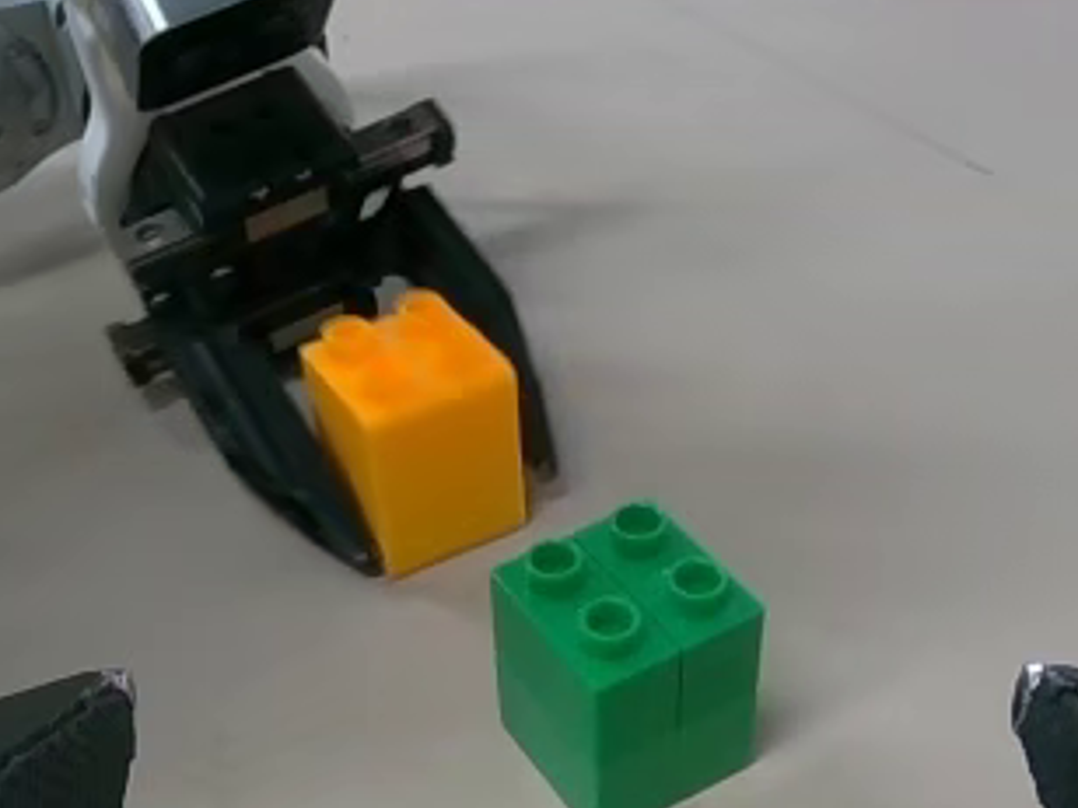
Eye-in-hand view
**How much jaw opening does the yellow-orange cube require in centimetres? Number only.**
4

